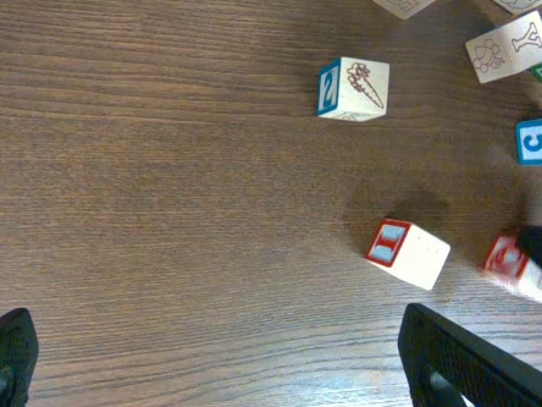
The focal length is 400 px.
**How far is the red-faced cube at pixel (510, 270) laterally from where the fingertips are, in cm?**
Just about 18.8 cm to the right.

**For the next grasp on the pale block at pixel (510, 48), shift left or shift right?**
The answer is right.

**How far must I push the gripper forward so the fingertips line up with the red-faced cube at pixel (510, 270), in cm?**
Around 13.4 cm forward.

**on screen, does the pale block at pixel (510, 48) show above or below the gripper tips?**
In the picture, the pale block at pixel (510, 48) is above the gripper tips.

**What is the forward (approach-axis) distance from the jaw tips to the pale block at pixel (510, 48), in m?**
0.186 m in the pointing direction.

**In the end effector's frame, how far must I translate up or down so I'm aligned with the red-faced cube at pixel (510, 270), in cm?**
It's 8.7 cm down.

